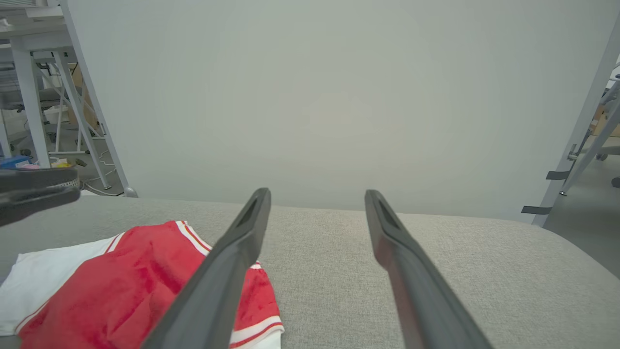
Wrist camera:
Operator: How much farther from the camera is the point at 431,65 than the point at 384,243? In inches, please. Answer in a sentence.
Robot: Taking the point at 384,243 as the reference, the point at 431,65 is farther away by 14.9 inches.
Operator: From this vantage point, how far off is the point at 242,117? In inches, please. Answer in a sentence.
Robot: Measured from the camera, the point at 242,117 is 23.2 inches away.
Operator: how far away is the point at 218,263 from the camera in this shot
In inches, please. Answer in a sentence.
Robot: The point at 218,263 lies at roughly 2.8 inches from the camera.
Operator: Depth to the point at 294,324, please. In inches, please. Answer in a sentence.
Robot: The point at 294,324 lies at roughly 8.8 inches from the camera.
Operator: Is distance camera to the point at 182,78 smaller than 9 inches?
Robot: No.
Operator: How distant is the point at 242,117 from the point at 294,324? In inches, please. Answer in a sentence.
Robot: As the crow flies, the point at 294,324 to the point at 242,117 is 19.1 inches.
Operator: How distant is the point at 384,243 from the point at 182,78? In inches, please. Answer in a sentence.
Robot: Measured point to point, the point at 182,78 and the point at 384,243 are 25.8 inches apart.
